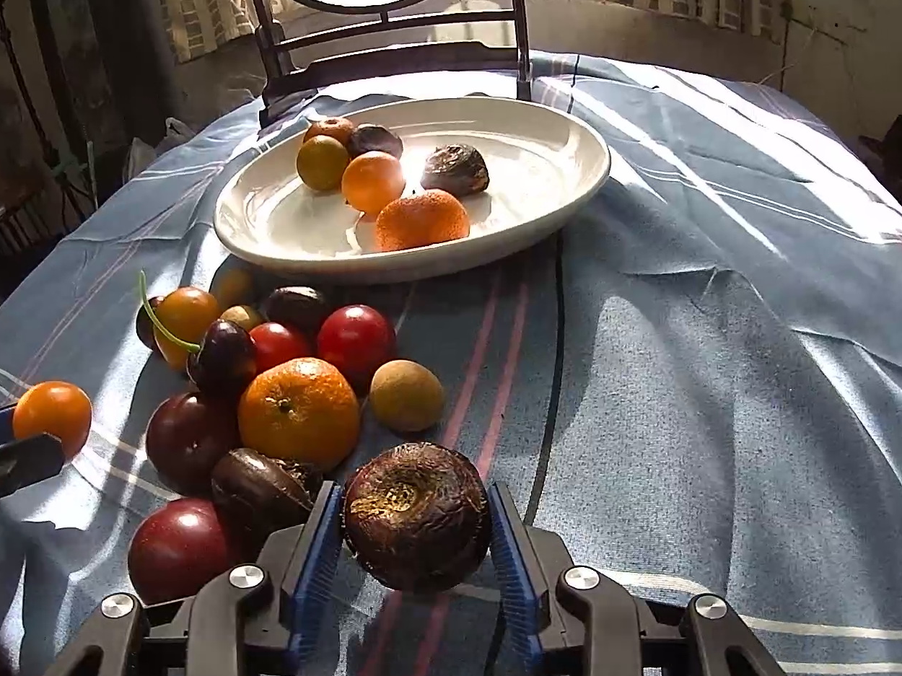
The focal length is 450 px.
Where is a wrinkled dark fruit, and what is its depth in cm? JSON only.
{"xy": [415, 510], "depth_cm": 10.7}
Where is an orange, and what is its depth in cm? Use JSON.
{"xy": [299, 409], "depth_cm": 14.0}
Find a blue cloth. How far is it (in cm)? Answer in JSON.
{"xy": [764, 383], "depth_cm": 14.3}
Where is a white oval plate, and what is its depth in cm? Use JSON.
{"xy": [548, 161], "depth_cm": 27.4}
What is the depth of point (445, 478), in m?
0.114
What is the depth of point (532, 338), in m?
0.186
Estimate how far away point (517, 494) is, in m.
0.140
